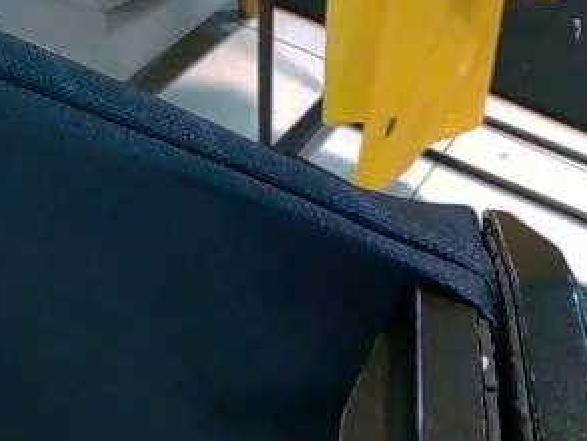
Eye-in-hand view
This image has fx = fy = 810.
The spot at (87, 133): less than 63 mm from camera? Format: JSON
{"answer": false}

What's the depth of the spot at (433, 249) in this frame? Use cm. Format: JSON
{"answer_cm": 8.6}

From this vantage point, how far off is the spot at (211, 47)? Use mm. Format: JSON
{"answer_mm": 1341}

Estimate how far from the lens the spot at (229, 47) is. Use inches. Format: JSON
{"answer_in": 52.9}

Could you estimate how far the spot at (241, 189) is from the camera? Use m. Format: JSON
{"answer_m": 0.086}

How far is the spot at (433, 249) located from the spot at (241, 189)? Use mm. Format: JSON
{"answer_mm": 21}

